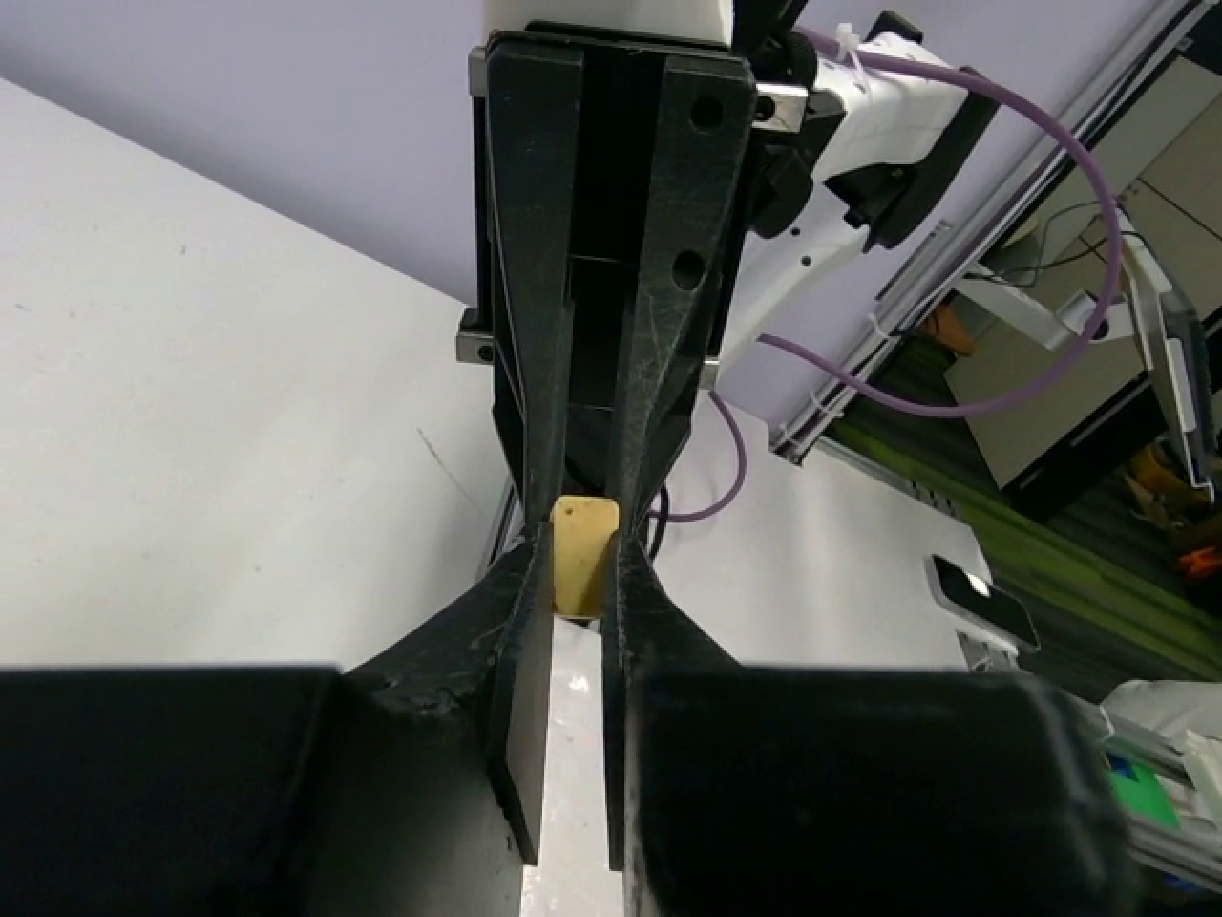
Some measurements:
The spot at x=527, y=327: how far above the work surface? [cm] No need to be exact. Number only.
34
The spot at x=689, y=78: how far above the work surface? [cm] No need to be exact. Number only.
40
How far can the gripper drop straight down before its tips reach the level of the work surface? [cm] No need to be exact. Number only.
33
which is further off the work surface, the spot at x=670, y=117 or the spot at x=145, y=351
spot at x=670, y=117
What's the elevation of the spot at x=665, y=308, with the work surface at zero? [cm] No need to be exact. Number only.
36
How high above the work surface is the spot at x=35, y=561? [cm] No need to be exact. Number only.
0
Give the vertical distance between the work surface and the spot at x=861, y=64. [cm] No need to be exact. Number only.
40
